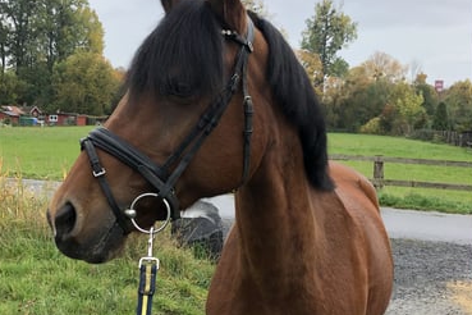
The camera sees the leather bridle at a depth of 132 cm.
